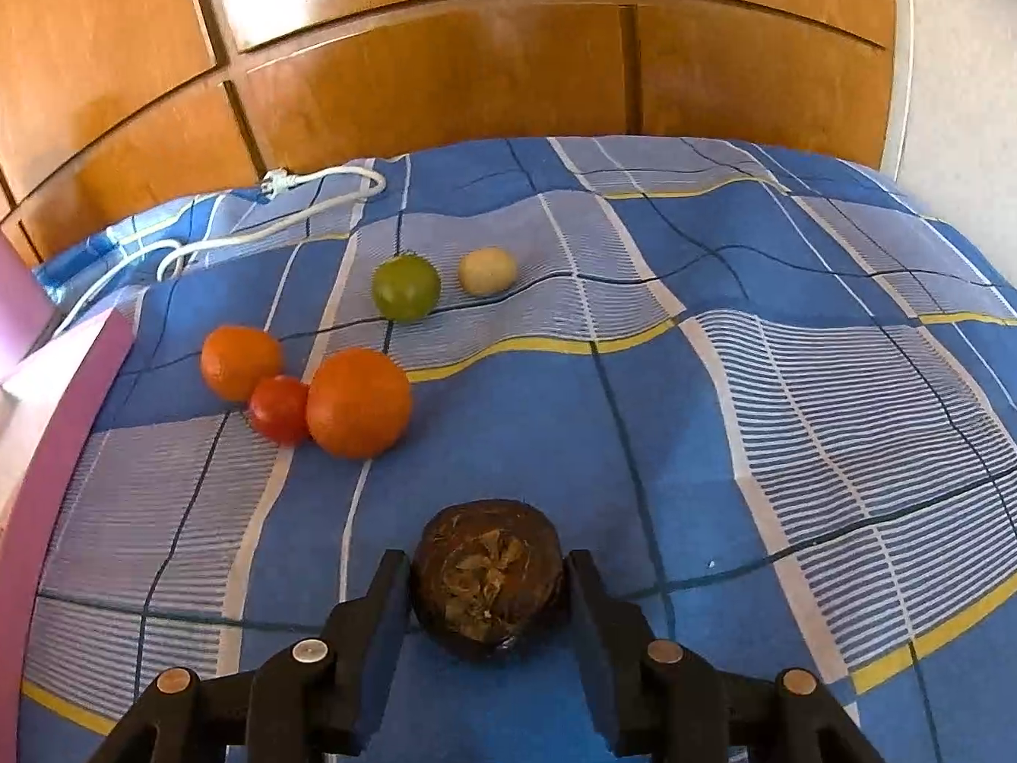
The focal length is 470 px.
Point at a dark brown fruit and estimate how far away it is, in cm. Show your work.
Pixel: (489, 580)
Opposite edges: (412, 578), (563, 571)
Size in the image = √((563 - 412)² + (578 - 571)²) = 151 px
Real size ≈ 3.6 cm
Depth = focal length × real size / size in the image = 470 × 3.6 / 151 = 11.2 cm
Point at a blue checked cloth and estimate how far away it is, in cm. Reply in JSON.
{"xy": [800, 439], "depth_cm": 14.3}
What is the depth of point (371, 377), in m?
0.152
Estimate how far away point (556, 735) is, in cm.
9.7
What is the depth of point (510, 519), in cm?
11.4
